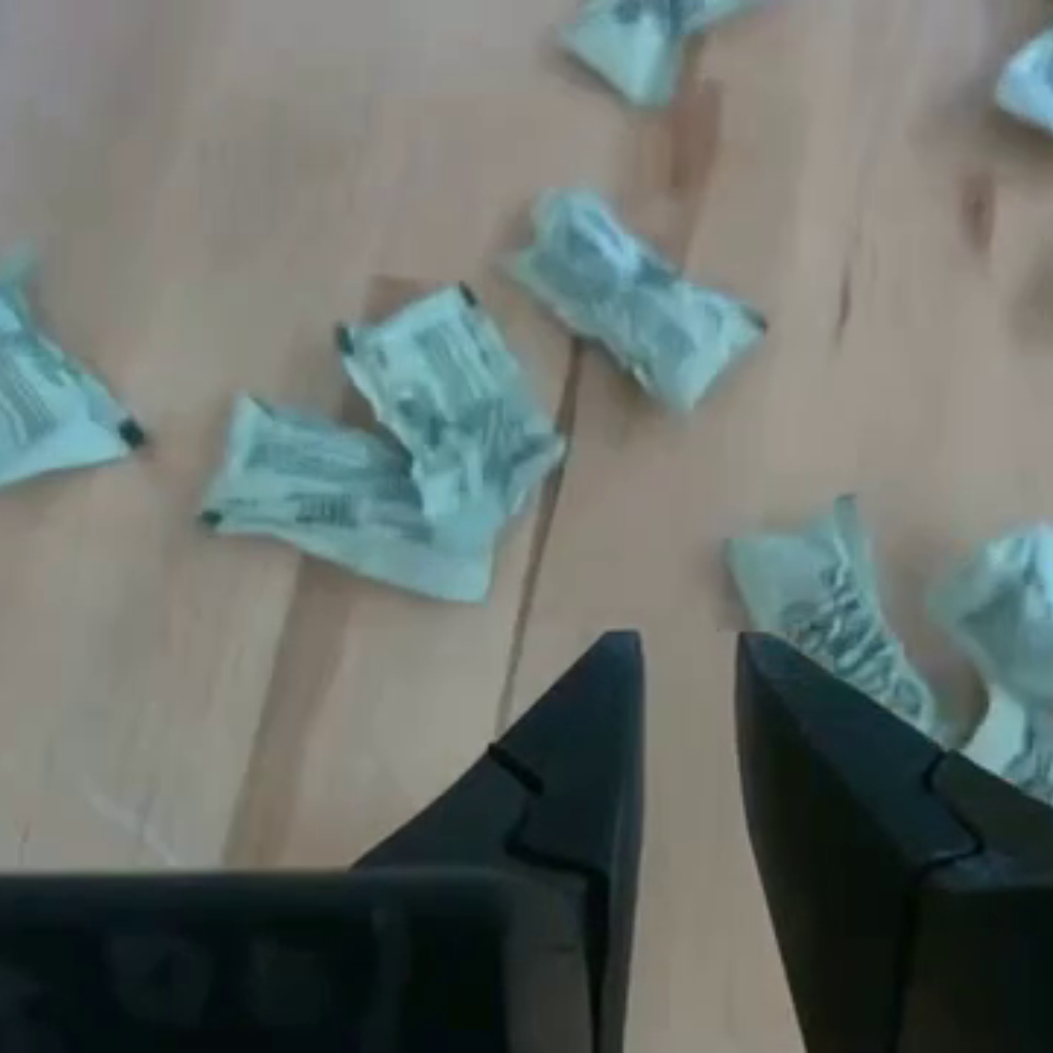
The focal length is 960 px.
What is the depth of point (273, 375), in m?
0.194
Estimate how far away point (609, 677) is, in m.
0.092
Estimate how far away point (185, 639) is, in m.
0.179
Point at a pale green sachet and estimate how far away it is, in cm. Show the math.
Position in the image: (677, 331)
Endpoints: (535, 229), (726, 370)
Apparent span = √((726 - 535)² + (370 - 229)²) = 237 px
True span ≈ 5.0 cm
Depth = focal length × true span / apparent span = 960 × 5.0 / 237 = 20.3 cm
